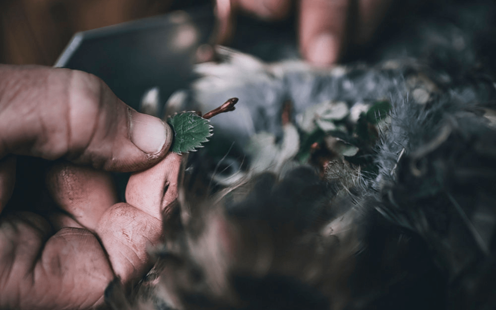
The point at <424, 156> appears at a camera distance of 9cm.
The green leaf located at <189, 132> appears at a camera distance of 11cm.
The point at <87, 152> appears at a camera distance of 10cm.
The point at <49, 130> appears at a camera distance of 9cm.
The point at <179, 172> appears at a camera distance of 10cm.
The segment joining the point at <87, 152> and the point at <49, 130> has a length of 1cm.
